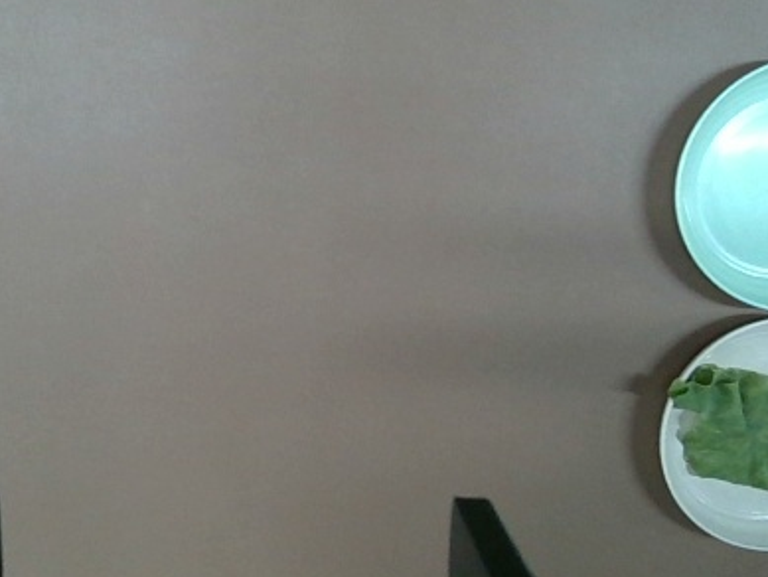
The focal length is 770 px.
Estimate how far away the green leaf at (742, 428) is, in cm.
64.1
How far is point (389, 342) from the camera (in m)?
0.623
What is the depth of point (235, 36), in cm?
59.4
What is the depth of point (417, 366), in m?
0.625
